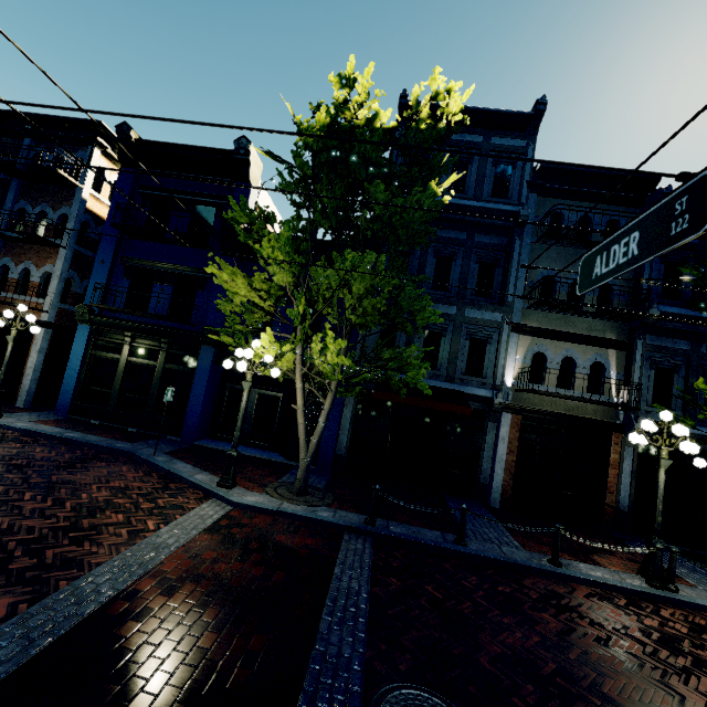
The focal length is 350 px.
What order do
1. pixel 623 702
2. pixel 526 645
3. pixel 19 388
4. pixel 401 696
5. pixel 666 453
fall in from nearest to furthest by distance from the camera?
pixel 401 696 → pixel 623 702 → pixel 526 645 → pixel 666 453 → pixel 19 388

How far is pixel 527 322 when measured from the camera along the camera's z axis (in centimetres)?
1268

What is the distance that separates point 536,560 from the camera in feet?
24.9

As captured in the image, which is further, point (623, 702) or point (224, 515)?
point (224, 515)

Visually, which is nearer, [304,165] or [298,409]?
[304,165]

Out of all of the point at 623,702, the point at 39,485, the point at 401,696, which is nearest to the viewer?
the point at 401,696

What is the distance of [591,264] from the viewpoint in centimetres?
396

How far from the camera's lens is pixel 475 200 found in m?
13.1

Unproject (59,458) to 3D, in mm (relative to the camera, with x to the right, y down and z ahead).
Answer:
(-7424, 2660, 8914)

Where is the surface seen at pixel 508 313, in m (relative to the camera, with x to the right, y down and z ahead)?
(5.51, -1.43, 12.54)

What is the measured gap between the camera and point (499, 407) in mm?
11898

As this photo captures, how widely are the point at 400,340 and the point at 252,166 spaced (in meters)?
8.78

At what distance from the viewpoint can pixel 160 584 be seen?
4715 mm

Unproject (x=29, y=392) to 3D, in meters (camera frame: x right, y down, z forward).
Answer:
(-12.58, 1.52, 13.72)

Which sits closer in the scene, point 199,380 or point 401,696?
point 401,696

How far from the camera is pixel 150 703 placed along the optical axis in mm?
3094

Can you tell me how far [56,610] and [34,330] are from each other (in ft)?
35.3

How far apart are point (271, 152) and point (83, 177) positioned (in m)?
9.99

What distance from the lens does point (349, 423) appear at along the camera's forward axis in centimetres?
1252

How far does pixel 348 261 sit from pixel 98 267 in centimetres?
1135

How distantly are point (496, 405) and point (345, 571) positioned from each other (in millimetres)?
7980

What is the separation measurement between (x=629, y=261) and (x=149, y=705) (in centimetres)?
586

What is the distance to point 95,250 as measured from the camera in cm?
1595
